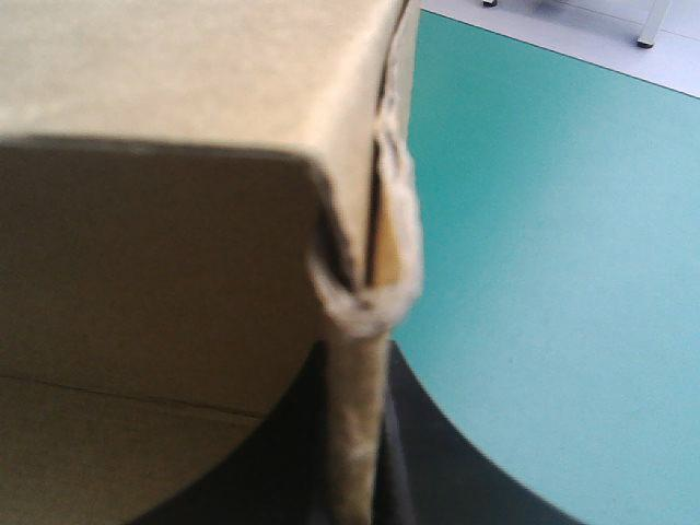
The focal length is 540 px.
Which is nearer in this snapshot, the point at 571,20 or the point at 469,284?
the point at 469,284

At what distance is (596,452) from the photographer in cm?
22.6

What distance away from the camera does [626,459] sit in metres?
0.224

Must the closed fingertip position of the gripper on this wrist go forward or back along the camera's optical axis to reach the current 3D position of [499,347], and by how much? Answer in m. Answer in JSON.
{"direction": "forward", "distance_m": 0.135}

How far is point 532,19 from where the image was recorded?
1.421 m

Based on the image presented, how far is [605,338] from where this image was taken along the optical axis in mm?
258

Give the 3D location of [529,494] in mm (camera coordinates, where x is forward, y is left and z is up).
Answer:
(67, -22, -32)

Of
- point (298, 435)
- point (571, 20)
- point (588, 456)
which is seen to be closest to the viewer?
point (298, 435)

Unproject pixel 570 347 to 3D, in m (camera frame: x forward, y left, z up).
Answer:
(0.256, -0.104, -0.052)

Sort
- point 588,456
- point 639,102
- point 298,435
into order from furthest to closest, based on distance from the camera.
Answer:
point 639,102 > point 588,456 > point 298,435

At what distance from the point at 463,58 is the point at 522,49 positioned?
4.6cm

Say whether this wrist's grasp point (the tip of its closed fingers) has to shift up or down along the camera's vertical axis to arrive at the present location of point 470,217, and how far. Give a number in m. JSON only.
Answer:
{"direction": "up", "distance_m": 0.044}

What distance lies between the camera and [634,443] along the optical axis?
22.8 cm

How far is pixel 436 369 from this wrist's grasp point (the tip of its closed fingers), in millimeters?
138

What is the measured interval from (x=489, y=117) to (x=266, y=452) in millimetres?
324

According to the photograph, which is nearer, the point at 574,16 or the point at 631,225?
the point at 631,225

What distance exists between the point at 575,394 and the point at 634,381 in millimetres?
28

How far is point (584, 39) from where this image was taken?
134.9 centimetres

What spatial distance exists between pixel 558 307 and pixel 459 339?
5.4 cm

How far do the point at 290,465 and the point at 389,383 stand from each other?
1.12 inches

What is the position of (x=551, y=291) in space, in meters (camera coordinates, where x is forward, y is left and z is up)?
(0.276, -0.103, -0.028)

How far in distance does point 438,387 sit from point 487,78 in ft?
0.783

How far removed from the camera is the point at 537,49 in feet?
1.340

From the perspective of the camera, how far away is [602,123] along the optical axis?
0.355 m

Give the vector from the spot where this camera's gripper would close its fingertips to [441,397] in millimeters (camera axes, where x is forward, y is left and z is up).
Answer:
(120, -40, -40)

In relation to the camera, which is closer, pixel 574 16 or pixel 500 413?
pixel 500 413

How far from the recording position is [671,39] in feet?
4.375
